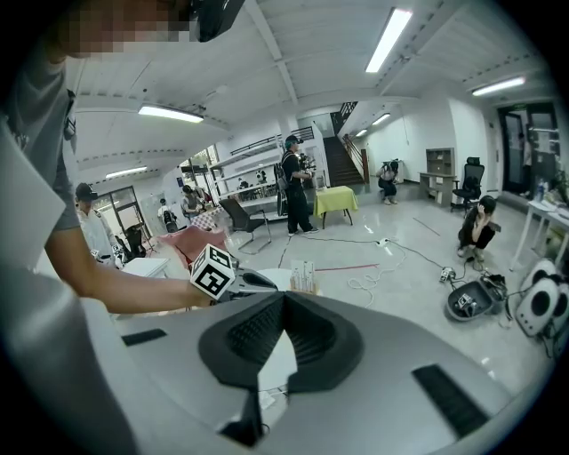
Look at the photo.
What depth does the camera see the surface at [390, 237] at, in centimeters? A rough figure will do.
~162 centimeters
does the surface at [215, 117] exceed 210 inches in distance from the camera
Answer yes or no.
no
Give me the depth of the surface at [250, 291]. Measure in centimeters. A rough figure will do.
~27 centimeters
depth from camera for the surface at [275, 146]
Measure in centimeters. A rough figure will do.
~278 centimeters
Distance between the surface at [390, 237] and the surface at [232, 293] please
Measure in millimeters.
~2131 millimeters
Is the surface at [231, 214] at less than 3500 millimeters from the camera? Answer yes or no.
yes
